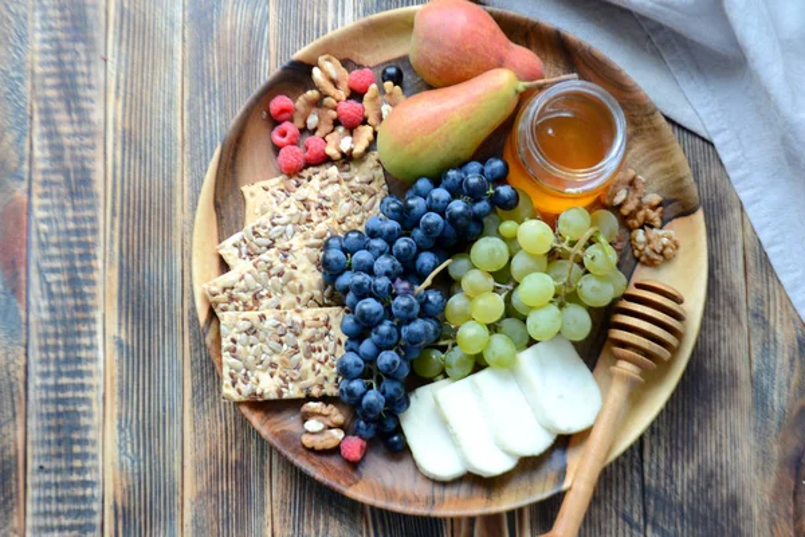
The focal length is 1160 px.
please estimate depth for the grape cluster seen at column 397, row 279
0.635 m
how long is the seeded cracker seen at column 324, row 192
0.081 m
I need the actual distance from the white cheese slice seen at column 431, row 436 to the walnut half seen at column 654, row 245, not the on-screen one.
0.168 m
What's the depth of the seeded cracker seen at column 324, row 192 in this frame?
0.663 m
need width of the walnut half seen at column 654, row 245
0.026 m
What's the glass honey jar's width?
0.064 m
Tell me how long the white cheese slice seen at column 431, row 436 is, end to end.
0.053 m
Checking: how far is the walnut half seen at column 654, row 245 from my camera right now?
0.667 m
